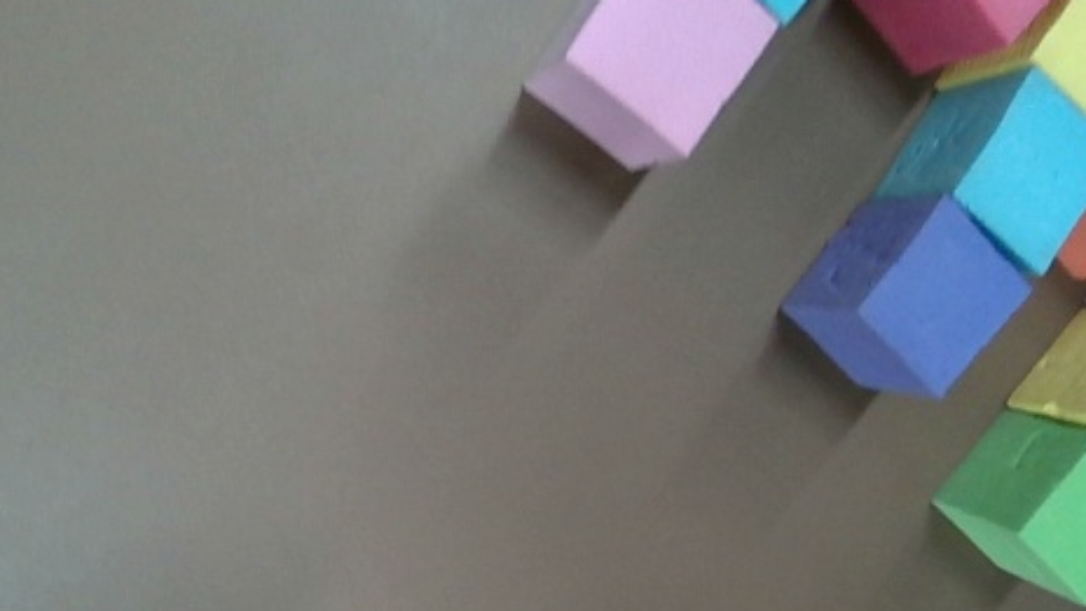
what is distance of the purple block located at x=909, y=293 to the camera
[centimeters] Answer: 36.7 centimeters
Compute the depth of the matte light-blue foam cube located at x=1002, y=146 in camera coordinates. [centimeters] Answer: 36.4 centimeters
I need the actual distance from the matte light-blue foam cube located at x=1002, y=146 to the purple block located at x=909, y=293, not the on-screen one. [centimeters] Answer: 7.0 centimeters
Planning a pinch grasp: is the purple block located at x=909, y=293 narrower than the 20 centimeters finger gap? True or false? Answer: True
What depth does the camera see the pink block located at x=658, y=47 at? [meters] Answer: 0.325 meters
